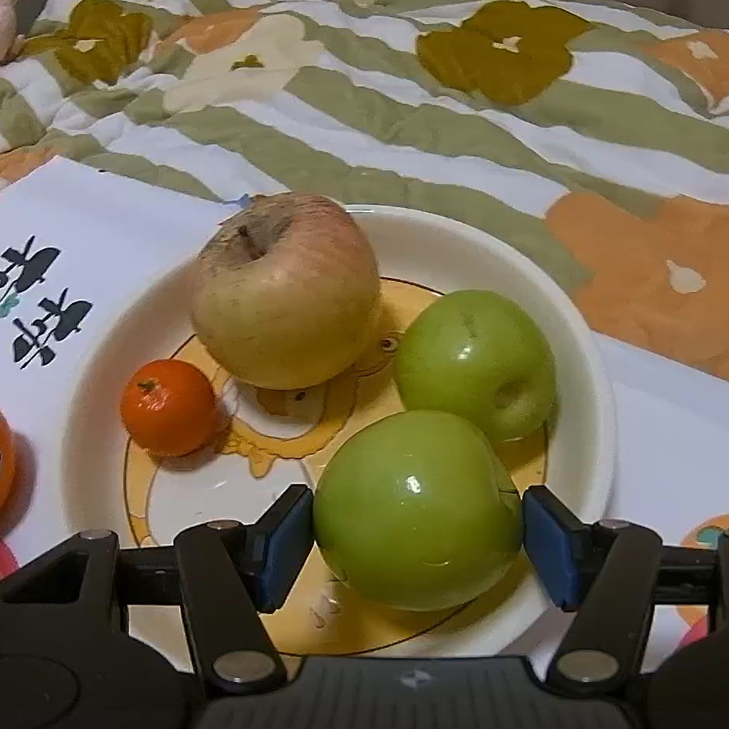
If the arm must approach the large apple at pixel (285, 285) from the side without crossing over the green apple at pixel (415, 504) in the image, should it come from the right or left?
left
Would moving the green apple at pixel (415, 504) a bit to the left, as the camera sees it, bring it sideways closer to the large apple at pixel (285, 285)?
yes
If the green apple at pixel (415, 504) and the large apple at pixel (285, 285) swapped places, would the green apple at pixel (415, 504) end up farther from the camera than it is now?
yes
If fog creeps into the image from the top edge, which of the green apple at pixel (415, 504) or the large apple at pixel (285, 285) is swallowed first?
the large apple
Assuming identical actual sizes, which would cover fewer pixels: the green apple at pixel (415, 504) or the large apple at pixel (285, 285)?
the large apple
